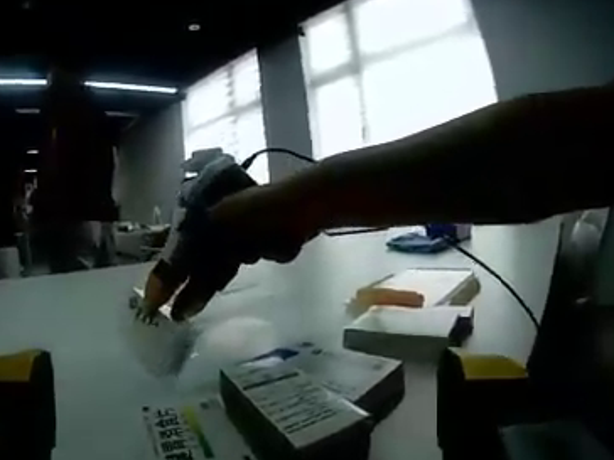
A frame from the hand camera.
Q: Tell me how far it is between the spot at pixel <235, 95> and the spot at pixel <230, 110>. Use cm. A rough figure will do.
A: About 21 cm
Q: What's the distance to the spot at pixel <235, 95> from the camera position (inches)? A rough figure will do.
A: About 165 in
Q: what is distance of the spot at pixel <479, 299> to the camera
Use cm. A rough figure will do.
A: About 52 cm
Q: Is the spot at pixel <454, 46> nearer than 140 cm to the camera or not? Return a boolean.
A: False
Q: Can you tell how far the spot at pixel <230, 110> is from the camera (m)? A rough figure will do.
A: About 4.29 m
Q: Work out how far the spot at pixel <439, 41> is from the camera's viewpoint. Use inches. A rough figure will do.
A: About 94 in
